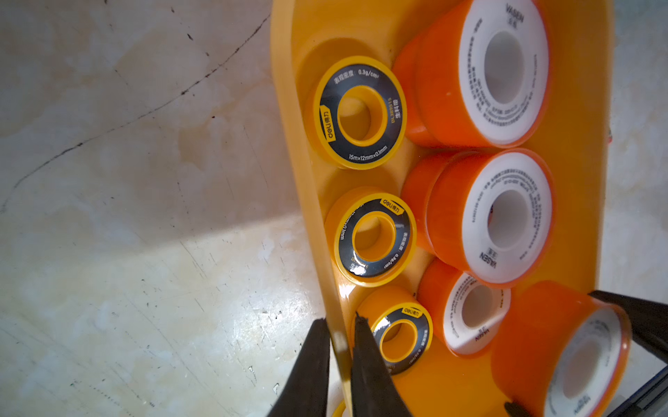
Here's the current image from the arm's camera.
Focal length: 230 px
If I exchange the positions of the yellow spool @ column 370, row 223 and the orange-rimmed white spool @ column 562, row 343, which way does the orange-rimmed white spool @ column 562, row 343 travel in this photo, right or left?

Left

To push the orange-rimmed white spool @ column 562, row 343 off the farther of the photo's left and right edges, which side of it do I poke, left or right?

Right

